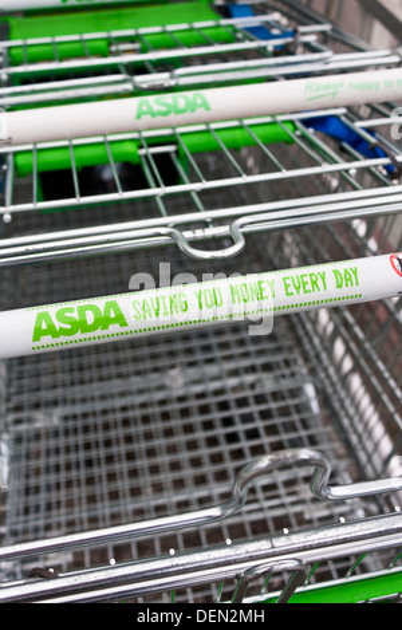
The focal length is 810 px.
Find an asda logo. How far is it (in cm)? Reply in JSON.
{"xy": [78, 321], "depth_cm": 78.5}
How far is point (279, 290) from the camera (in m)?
0.813
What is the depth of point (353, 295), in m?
0.826
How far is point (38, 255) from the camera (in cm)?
86.2
